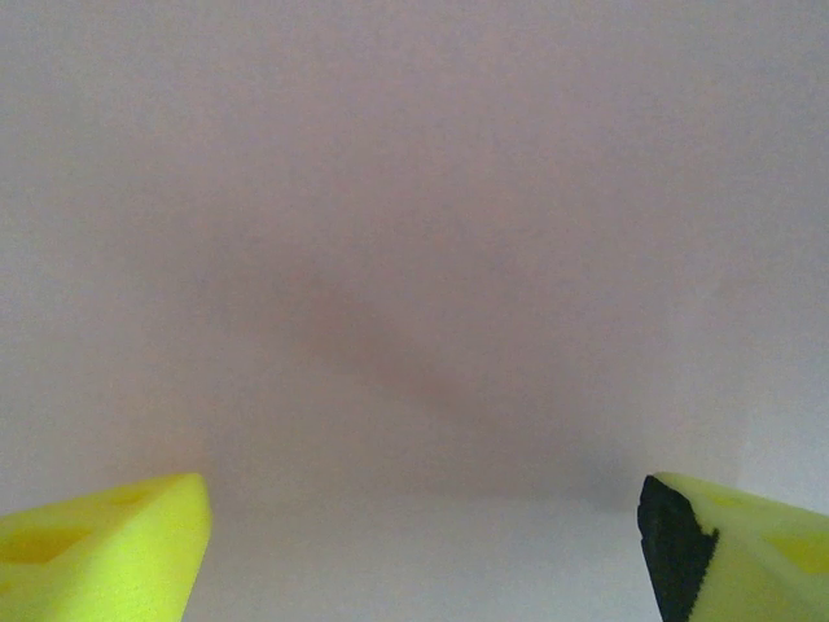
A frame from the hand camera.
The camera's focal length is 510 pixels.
Is the paper near x=415, y=258 inside 70 millimetres of the manipulator's finger tips? yes
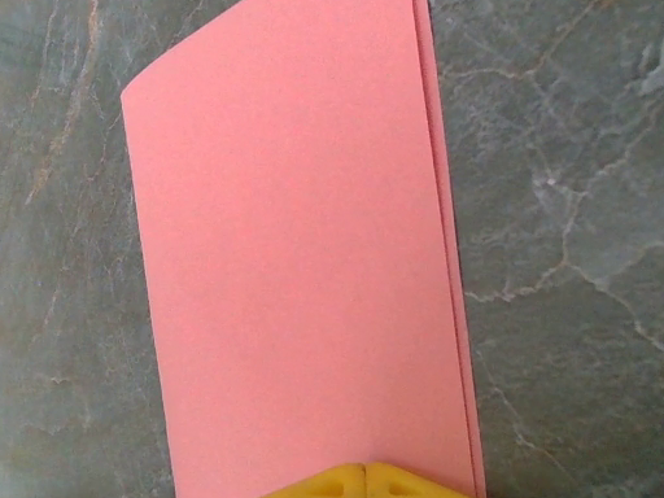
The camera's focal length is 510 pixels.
Is the sheet near x=295, y=250 inside 30 millimetres of the manipulator's finger tips? no
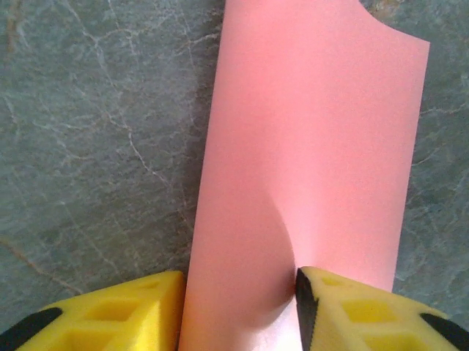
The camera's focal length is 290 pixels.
Is the paper near x=315, y=145 inside 120 millimetres of the manipulator's finger tips? yes
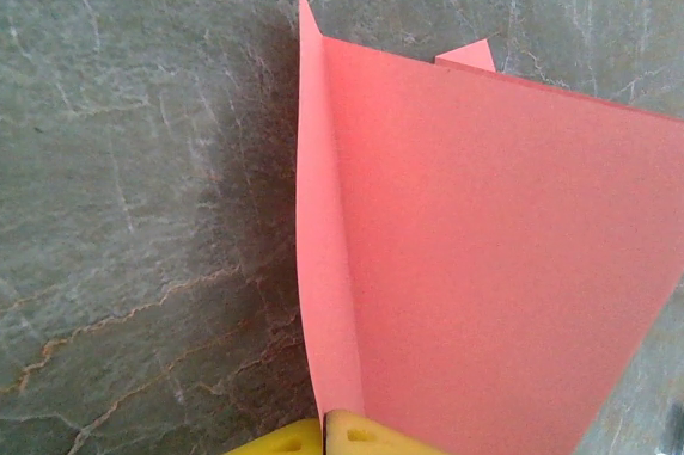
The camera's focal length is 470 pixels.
Is the paper near x=489, y=250 inside 90 millimetres of the manipulator's finger tips? yes
